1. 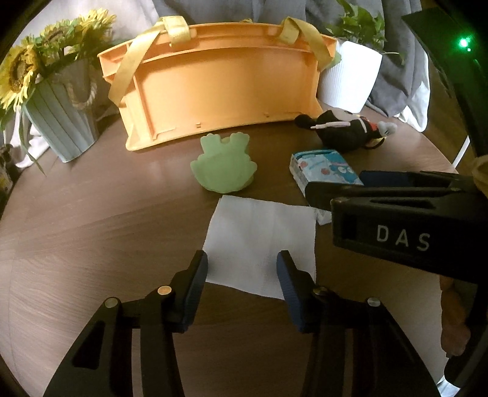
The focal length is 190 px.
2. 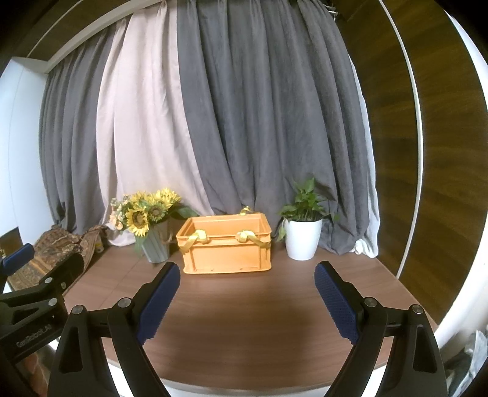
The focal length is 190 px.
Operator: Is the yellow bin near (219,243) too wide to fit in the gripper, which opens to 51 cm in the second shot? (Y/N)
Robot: N
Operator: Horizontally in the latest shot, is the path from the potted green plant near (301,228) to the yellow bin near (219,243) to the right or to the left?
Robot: left
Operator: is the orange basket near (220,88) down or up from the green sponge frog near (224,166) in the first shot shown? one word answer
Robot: up
